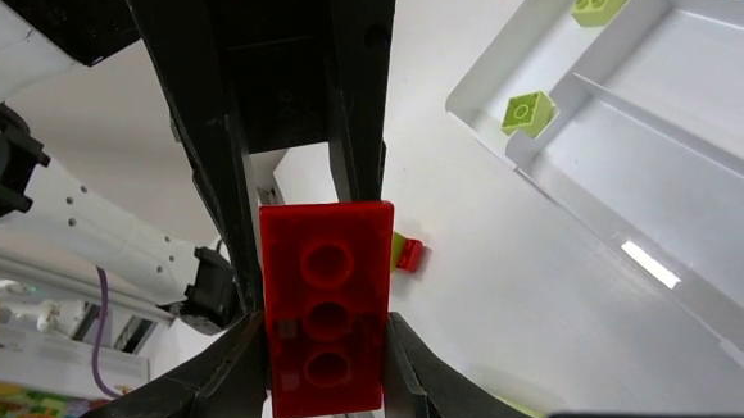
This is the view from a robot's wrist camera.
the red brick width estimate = 3.0 centimetres
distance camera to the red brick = 12.6 centimetres
